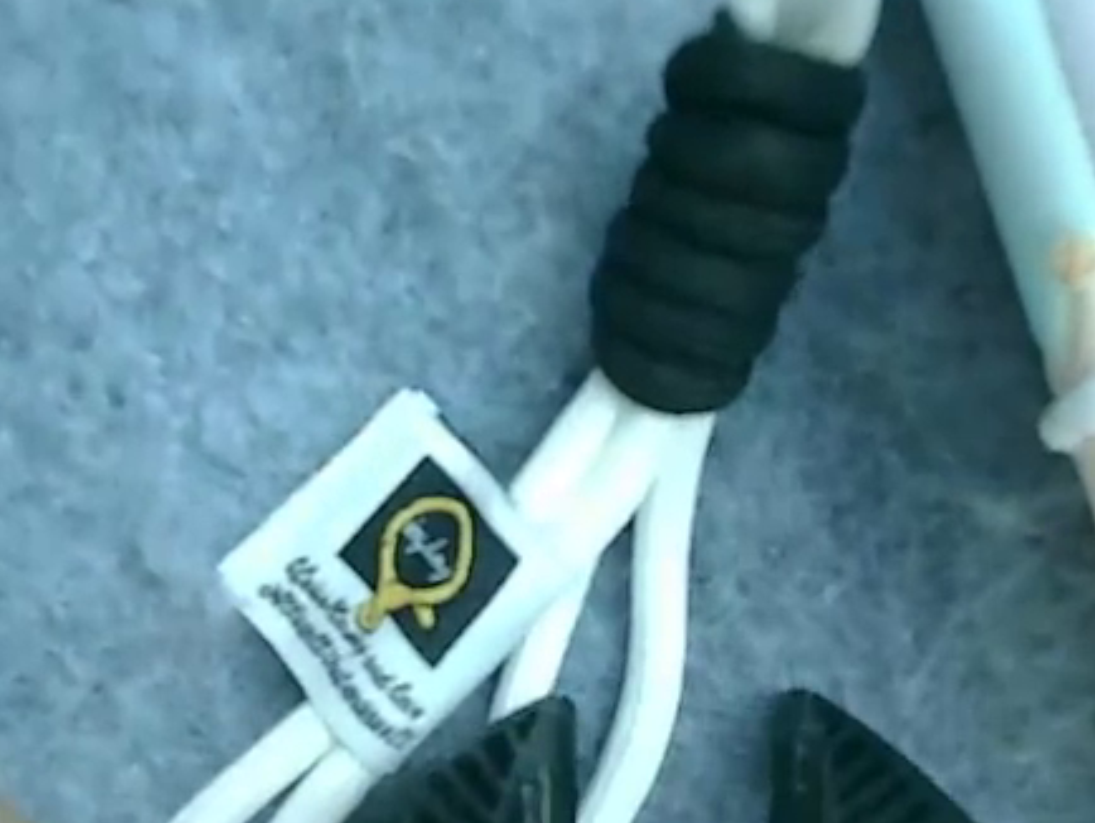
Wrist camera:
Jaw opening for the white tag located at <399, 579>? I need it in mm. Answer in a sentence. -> The span of the white tag located at <399, 579> from edge to edge is 30 millimetres.
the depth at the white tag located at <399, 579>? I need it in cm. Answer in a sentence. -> The white tag located at <399, 579> has a depth from the camera of 11.7 centimetres.
